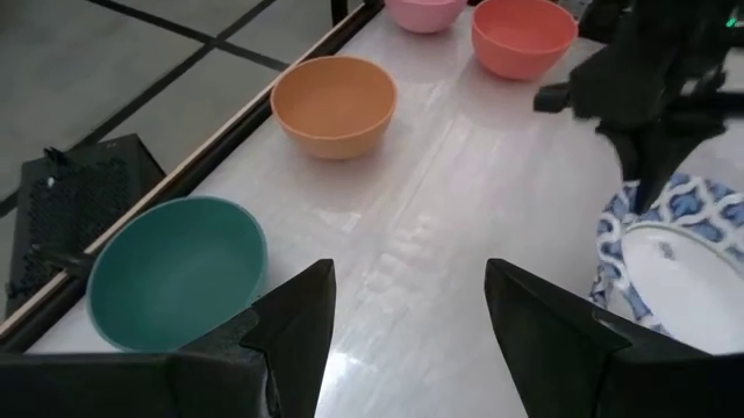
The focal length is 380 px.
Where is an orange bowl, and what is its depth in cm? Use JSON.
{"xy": [334, 93], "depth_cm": 51.8}
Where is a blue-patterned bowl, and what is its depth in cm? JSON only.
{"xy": [699, 207], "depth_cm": 30.6}
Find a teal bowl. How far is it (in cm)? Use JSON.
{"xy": [179, 267], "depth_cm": 38.4}
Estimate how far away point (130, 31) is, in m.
2.200
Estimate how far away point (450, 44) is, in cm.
64.6
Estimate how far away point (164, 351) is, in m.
0.331
